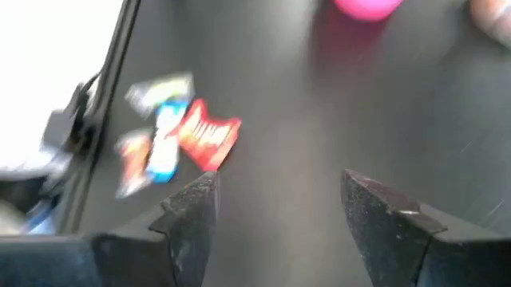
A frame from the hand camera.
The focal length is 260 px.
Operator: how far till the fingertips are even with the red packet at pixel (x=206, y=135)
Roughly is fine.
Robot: Roughly 19cm.
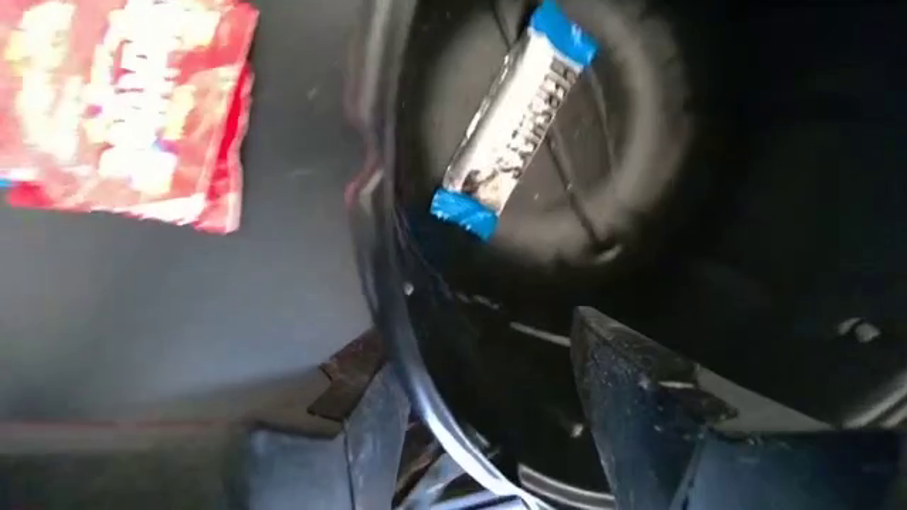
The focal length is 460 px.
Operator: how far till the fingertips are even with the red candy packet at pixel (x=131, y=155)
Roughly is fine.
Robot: Roughly 6cm.
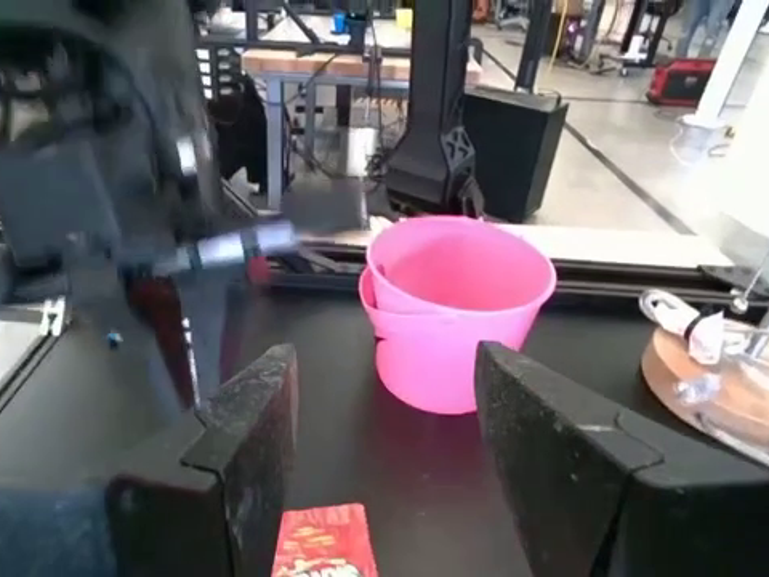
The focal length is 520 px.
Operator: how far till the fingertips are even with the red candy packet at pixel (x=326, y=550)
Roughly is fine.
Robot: Roughly 15cm.
